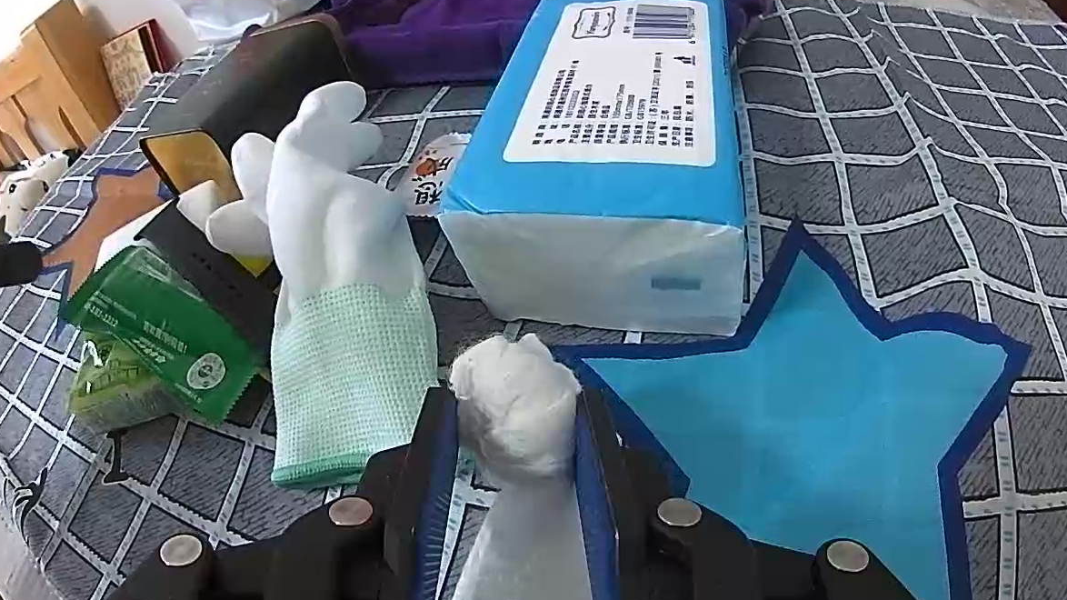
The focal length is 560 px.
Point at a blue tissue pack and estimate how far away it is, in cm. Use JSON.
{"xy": [592, 200], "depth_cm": 15.2}
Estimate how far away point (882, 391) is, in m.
0.142
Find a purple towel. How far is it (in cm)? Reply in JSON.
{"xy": [440, 11], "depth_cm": 39.2}
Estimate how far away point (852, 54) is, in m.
0.266
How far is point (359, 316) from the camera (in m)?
0.167
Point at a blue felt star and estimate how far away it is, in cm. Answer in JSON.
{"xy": [829, 422], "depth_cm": 14.3}
